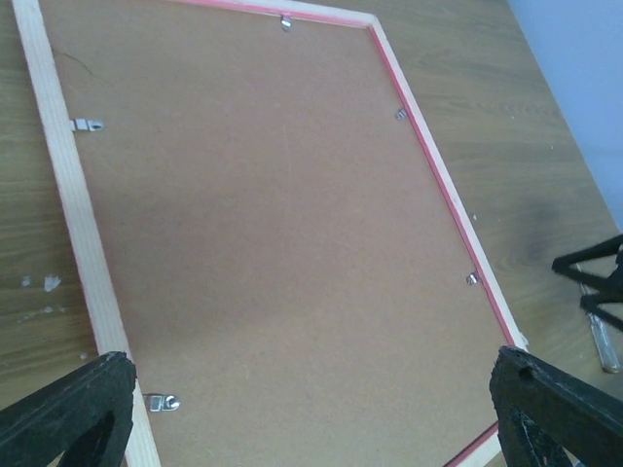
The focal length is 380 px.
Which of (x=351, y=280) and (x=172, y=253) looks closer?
(x=172, y=253)

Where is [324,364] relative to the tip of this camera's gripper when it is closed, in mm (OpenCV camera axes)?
(10, 56, 177)

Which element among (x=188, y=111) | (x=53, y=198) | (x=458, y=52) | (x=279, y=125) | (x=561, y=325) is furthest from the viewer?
(x=458, y=52)

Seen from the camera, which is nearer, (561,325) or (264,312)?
(264,312)

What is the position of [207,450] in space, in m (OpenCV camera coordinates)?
(-0.059, 0.124, 0.219)

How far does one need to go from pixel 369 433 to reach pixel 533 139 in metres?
0.481

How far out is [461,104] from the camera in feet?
1.576

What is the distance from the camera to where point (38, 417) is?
63mm

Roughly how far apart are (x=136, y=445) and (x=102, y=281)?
9.0 centimetres

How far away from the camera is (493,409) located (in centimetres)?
33.1

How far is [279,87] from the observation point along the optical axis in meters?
0.341

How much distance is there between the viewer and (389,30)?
18.04 inches

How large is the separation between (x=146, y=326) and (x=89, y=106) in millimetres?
152

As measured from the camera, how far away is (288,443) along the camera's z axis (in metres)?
0.242

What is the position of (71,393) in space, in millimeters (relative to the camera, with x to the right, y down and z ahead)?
(-45, 30, 72)

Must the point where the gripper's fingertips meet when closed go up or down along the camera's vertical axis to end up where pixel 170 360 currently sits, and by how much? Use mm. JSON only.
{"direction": "down", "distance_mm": 39}

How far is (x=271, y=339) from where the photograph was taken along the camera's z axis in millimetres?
260

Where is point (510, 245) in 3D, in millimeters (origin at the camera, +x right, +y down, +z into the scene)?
(226, 9, 429)

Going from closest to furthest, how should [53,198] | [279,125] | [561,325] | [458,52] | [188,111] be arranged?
[53,198] < [188,111] < [279,125] < [561,325] < [458,52]

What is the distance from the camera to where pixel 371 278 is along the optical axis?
0.318 metres

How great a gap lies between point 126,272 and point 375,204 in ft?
0.702

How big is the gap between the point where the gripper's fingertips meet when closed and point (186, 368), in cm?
15.9

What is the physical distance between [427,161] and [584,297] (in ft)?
0.774

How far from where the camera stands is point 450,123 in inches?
17.85

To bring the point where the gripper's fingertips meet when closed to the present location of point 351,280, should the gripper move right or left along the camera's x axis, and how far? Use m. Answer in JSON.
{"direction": "right", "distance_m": 0.033}

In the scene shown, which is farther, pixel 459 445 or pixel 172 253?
pixel 459 445

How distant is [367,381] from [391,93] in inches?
11.79
